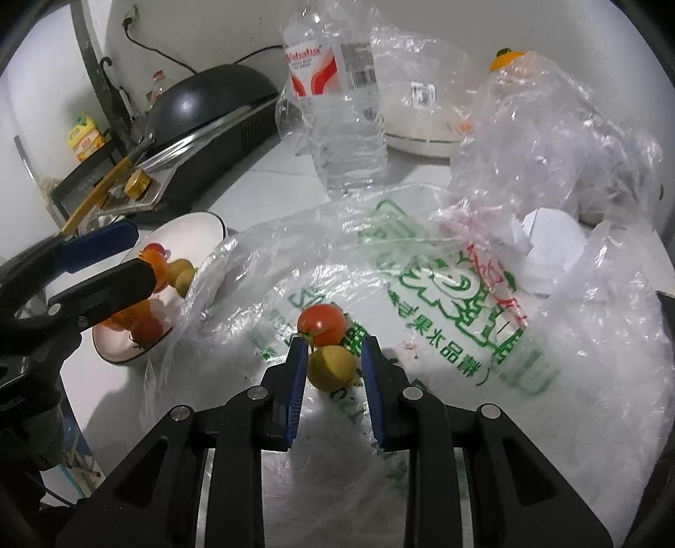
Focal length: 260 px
| the spot at pixel column 464, row 419 distance from lens (cm) | 6.7 |
| camera-to-spot at pixel column 356, row 471 distance (cm) | 10.3 |
| the spot at pixel column 356, row 471 distance from the spot at pixel column 484, row 217 (cm) | 15.6 |
| point-to-point distance the spot at pixel column 208, row 406–the spot at pixel column 464, row 419 (cm) | 14.6 |
| real distance the spot at pixel column 397, row 403 to the spot at pixel column 309, row 95 (cm) | 20.8 |
| the spot at pixel column 484, row 217 depth estimate (cm) | 13.3 |
